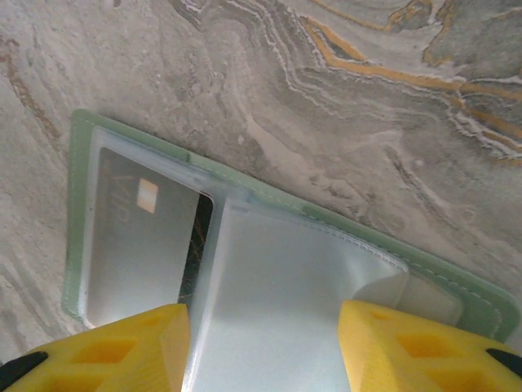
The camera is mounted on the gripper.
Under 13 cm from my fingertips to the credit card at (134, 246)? yes
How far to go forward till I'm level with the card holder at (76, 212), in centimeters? 6.7 cm
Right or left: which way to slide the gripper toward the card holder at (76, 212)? left
